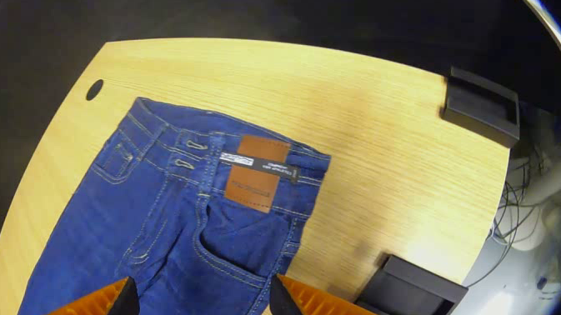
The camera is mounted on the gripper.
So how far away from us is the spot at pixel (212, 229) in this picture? It's roughly 20 centimeters from the lens.
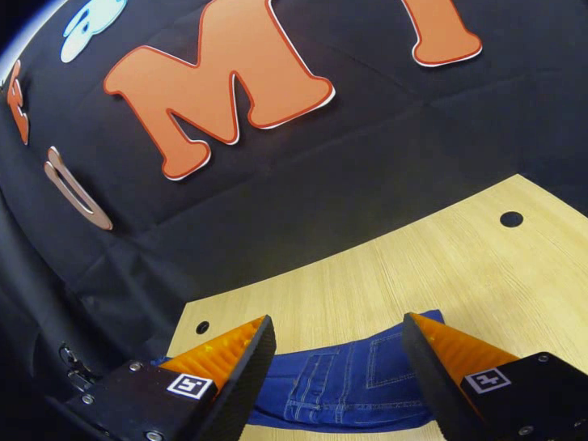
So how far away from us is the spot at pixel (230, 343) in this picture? It's roughly 12 centimeters from the lens.
